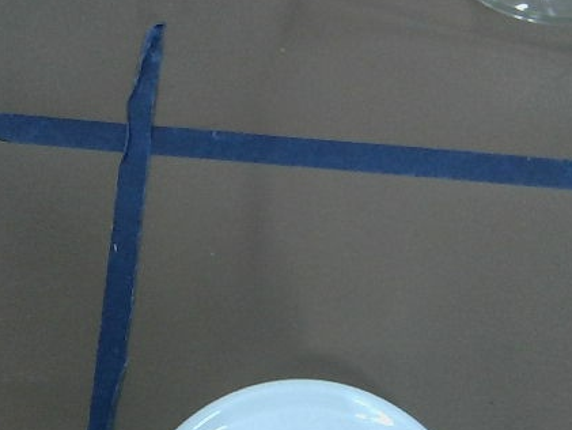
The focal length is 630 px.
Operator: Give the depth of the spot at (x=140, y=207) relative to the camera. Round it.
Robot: about 21 centimetres
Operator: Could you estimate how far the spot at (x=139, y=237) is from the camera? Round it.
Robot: about 21 centimetres
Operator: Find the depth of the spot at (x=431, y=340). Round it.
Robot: about 20 centimetres
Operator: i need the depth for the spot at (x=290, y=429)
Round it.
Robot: about 19 centimetres
